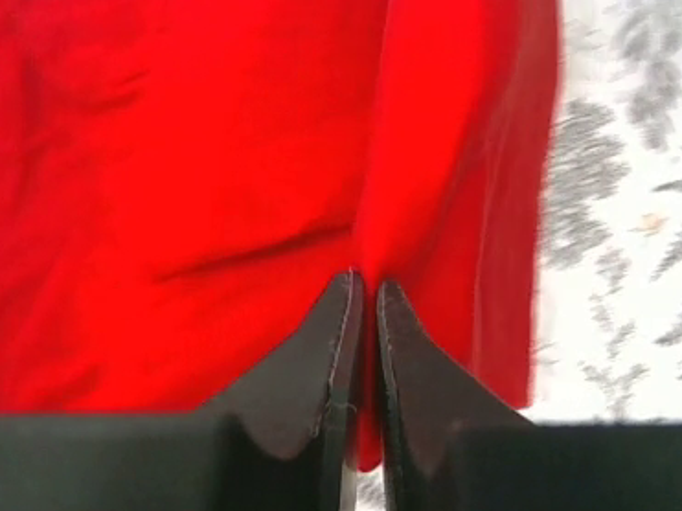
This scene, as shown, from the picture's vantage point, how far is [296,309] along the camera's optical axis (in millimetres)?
309

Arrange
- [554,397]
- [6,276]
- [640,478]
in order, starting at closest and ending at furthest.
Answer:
[640,478], [6,276], [554,397]

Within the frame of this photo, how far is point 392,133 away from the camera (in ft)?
0.530

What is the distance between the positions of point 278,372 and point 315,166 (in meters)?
0.226

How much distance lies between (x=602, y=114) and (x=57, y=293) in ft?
0.840

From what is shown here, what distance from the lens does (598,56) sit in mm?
337

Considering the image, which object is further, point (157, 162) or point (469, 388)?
point (157, 162)

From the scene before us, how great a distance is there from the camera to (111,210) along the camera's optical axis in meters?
0.301

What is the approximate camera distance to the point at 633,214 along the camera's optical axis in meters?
0.333

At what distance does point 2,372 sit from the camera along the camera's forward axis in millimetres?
297

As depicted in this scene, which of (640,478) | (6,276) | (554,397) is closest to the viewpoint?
(640,478)

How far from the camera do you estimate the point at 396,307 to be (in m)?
0.122

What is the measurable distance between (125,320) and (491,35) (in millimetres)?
195

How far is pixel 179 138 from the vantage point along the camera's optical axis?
1.004ft

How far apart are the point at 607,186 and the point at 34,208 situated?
0.254 meters

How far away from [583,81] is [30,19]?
251mm

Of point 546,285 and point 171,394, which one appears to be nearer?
point 171,394

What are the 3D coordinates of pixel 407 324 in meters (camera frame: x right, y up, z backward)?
(0.011, -0.011, -0.114)

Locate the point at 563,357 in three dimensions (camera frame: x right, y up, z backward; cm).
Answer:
(10.1, -4.6, -32.5)

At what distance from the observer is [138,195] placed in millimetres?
302

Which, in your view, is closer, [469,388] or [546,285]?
[469,388]

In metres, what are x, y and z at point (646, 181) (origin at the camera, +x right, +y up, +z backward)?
(0.145, 0.035, -0.335)
